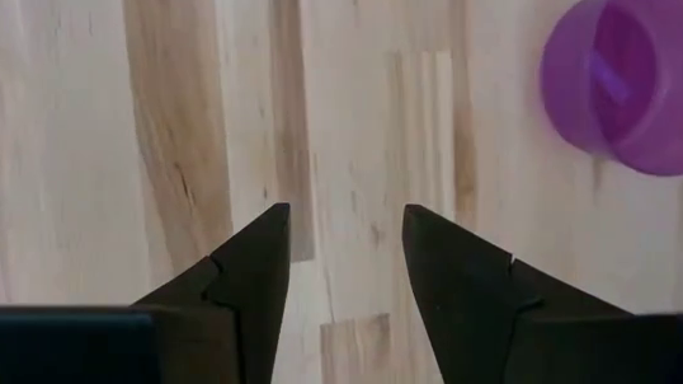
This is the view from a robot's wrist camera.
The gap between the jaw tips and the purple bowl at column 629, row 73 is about 27 cm.
